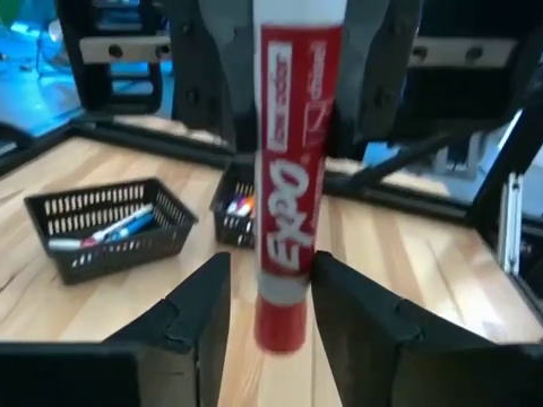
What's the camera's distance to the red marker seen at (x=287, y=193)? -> 9.2 centimetres.
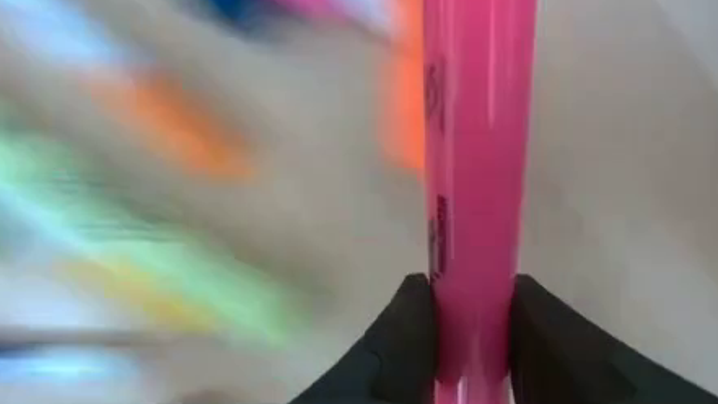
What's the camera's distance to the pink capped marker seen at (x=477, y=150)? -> 7.8 centimetres.
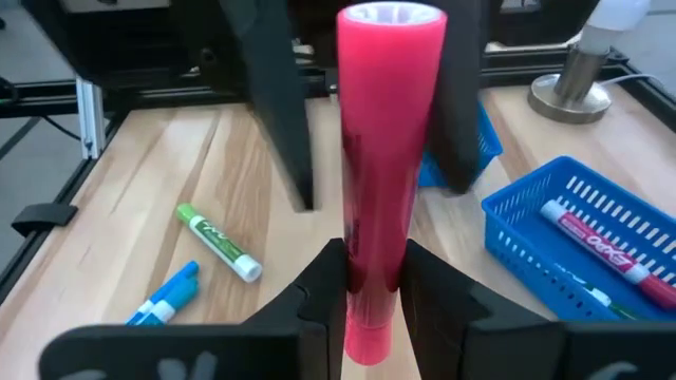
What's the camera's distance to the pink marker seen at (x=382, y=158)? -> 6.6 centimetres.
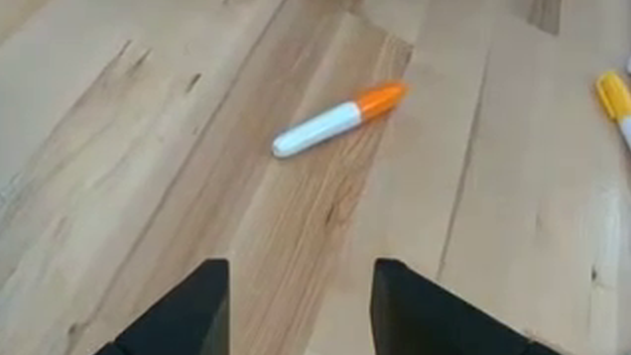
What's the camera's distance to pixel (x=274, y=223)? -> 27.3 centimetres.
